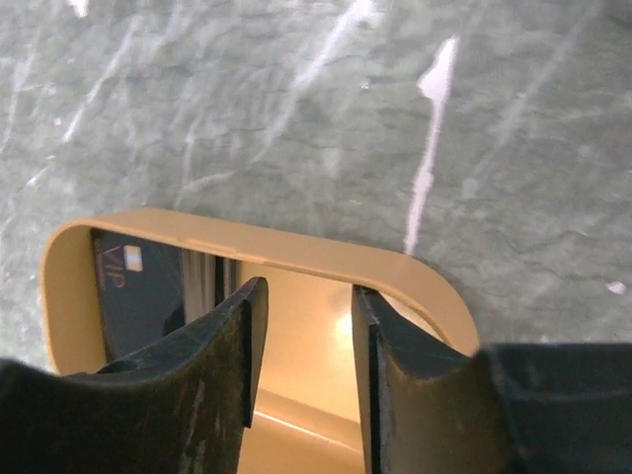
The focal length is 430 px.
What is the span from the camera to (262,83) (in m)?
0.176

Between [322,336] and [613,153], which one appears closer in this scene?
[613,153]

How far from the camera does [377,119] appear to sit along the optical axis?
159mm

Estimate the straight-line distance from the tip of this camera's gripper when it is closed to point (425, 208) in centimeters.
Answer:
5.2

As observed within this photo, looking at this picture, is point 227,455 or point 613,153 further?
point 613,153

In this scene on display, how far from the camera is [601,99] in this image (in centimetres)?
12.8

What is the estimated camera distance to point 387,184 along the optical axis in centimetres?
16.3

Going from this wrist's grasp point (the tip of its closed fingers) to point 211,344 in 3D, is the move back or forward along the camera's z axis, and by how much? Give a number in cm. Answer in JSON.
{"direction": "back", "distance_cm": 5.8}

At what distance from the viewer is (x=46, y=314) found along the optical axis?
0.198 metres

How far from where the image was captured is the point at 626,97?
0.413ft

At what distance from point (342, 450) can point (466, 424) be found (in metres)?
0.168

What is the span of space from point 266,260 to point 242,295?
19mm

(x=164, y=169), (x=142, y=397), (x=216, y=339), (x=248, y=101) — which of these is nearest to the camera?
(x=142, y=397)

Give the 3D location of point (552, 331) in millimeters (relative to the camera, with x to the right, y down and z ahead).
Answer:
(84, 33, 149)

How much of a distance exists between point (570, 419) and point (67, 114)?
0.852 feet

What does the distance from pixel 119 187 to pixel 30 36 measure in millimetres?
95

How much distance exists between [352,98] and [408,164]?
33mm

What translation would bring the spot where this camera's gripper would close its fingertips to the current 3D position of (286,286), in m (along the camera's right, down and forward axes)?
(-0.010, 0.004, 0.040)

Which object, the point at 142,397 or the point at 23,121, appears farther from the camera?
the point at 23,121

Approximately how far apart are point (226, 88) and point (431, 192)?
9.7cm

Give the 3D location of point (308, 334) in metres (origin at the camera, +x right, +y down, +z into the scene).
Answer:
(-0.003, 0.043, 0.190)

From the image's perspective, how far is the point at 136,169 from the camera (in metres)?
0.216

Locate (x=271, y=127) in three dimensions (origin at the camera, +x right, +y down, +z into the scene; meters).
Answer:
(-0.019, -0.045, 0.179)

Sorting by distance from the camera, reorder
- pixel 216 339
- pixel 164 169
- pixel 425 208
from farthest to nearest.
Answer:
pixel 164 169, pixel 425 208, pixel 216 339

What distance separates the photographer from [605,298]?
140 millimetres

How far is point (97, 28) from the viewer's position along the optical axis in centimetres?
20.7

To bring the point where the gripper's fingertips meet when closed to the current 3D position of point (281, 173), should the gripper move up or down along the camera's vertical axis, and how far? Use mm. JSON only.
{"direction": "up", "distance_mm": 45}
